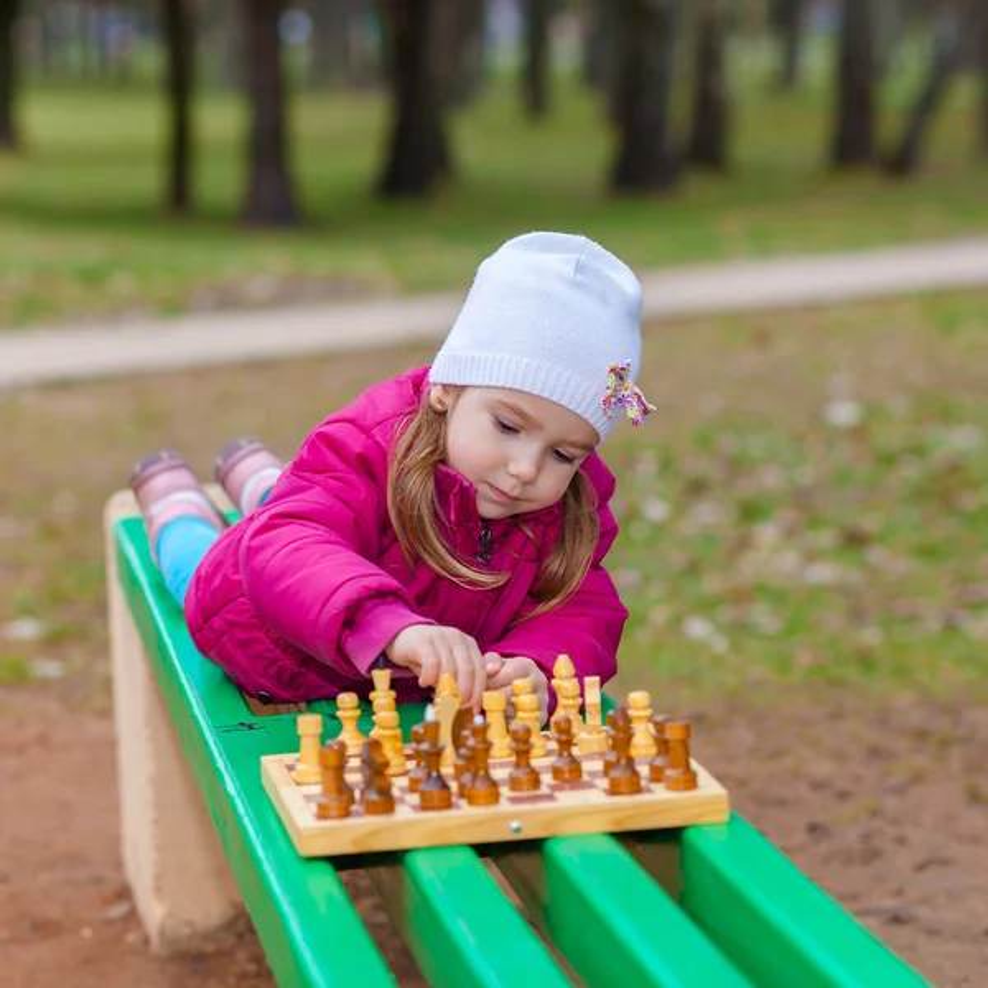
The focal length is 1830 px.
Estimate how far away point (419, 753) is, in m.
2.521
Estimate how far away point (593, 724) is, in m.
2.727
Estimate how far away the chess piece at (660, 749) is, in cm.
264.5
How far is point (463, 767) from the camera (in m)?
2.508
